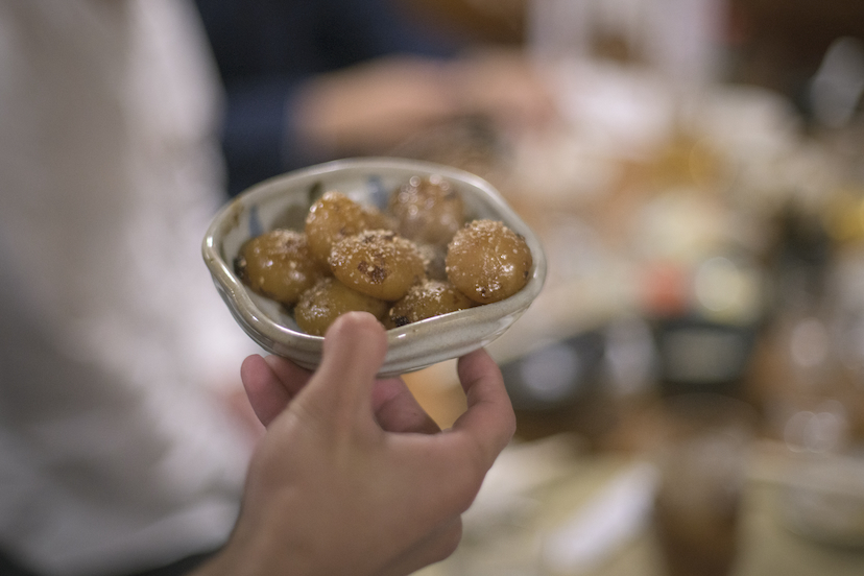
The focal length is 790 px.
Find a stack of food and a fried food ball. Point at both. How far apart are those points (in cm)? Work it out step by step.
Stack of food: pixel (386, 259), depth ≈ 29.9 cm
Fried food ball: pixel (378, 264), depth ≈ 29.6 cm
Gap across the image ≈ 0.4 cm
Depth gap = 29.9 - 29.6 = 0.3 cm
Straight-line distance = √(gap across the image² + depth gap²) = √(0.4² + 0.3²) = 0.5 cm
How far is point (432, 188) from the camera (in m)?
0.340
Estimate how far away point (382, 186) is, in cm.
36.5
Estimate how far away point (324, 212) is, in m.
0.319
